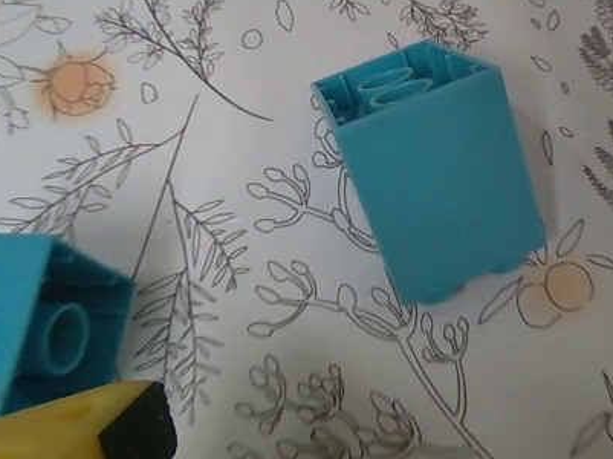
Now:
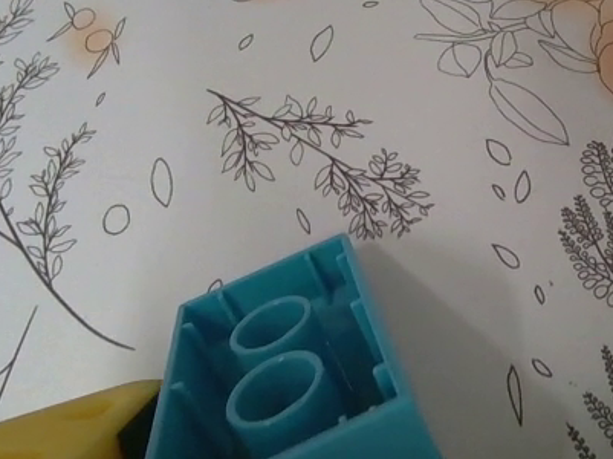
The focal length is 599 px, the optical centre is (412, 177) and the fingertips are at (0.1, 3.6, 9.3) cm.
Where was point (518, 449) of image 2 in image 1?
[550, 179]
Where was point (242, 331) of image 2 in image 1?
[364, 86]
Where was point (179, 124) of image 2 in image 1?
out of view
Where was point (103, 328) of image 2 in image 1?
[249, 107]
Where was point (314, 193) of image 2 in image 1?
[399, 23]
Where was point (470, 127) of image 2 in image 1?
out of view
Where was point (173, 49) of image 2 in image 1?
out of view
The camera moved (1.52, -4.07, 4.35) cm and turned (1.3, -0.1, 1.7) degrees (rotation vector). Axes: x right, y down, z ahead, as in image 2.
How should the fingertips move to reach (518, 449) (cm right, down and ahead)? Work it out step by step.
In image 1: (550, 179)
Lens distortion: small
Corrected for the turn = (550, 179) rotated by (-1.3, 0.1, -1.7) degrees = (551, 188)
Shift in y = 188 − 449 = -261 px
Pixels from centre = 188 − 177 = 11 px
Depth = (focal length × move down − pixels from centre × move ahead) / shift = (599 × (-4.07) − 11 × 4.35) / (-261) = (-2437.93 − 47.85) / (-261) = -2485.78 / (-261) = 9.5 cm
Right of the camera = (x − centre x) × depth / focal length = (518 − 412) × 9.5 / 599 = 1.7 cm
Down from the camera = (y − centre y) × depth / focal length = (449 − 177) × 9.5 / 599 = 4.3 cm
Offset = (right, down, depth) − fingertips = (1.7, 4.3, 9.5) − (0.1, 3.6, 9.3) = (1.6, 0.7, 0.2) cm
Between the fingers? yes
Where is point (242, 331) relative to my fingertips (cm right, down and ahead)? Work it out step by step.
In image 1: (364, 86)
Lens distortion: small
Corrected for the turn = (364, 86) rotated by (-1.3, 0.1, -1.7) degrees = (363, 101)
Shift in y = 101 − 331 = -230 px
Pixels from centre = 101 − 177 = -76 px
Depth = (focal length × move down − pixels from centre × move ahead) / shift = (599 × (-4.07) − (-76) × 4.35) / (-230) = (-2437.93 − (-330.6)) / (-230) = -2107.33 / (-230) = 9.2 cm
Right of the camera = (x − centre x) × depth / focal length = (242 − 412) × 9.2 / 599 = -2.6 cm
Down from the camera = (y − centre y) × depth / focal length = (331 − 177) × 9.2 / 599 = 2.4 cm
Offset = (right, down, depth) − fingertips = (-2.6, 2.4, 9.2) − (0.1, 3.6, 9.3) = (-2.7, -1.2, -0.1) cm
Between the fingers? maybe
